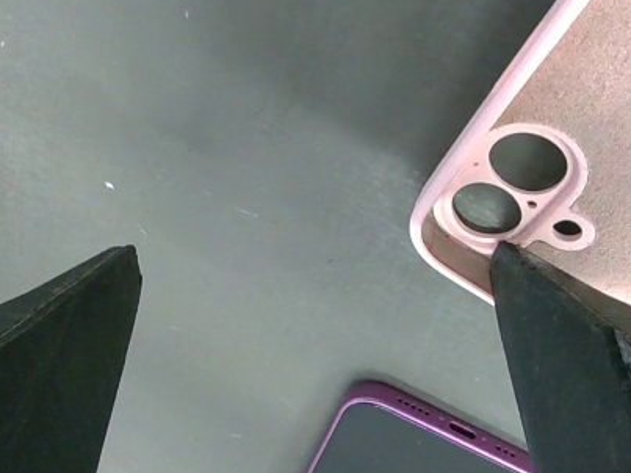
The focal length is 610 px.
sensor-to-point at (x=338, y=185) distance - 160 millimetres.
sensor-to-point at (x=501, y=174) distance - 139 millimetres.
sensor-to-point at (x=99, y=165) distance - 188 millimetres.
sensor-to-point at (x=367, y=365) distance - 195 millimetres.
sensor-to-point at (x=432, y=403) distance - 194 millimetres.
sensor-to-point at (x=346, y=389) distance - 205 millimetres.
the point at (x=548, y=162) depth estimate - 134 millimetres.
